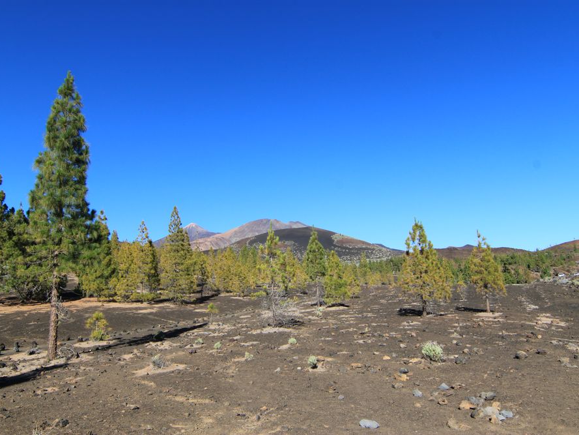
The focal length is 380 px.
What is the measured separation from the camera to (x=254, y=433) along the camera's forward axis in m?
9.29

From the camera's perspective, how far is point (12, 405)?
11605 millimetres

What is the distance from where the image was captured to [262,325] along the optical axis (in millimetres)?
29355

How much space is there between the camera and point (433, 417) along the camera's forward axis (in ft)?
32.6

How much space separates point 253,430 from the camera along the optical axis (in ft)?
31.0

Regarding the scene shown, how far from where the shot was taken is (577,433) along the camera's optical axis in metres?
8.58

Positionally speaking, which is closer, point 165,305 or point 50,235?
point 50,235

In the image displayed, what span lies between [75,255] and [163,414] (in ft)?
38.6

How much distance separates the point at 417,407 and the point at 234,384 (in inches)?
256

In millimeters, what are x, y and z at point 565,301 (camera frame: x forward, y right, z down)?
(40088, 29532, 9016)

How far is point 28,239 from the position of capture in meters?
19.9

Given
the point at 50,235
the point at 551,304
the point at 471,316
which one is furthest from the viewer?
the point at 551,304

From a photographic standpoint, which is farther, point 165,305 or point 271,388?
point 165,305

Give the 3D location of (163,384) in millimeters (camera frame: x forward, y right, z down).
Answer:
(13953, -4672, 6211)

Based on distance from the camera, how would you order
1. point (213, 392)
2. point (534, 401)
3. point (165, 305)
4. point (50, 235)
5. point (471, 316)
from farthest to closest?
point (165, 305)
point (471, 316)
point (50, 235)
point (213, 392)
point (534, 401)

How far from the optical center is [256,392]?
12.7 meters

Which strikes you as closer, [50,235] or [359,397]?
[359,397]

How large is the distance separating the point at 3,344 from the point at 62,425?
1937cm

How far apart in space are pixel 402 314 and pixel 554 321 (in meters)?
11.7

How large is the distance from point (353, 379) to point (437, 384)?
286 centimetres

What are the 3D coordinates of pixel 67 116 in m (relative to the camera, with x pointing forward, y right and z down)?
(19.39, -11.46, -5.20)

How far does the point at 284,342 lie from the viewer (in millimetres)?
22104

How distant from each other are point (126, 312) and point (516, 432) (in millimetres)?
40201
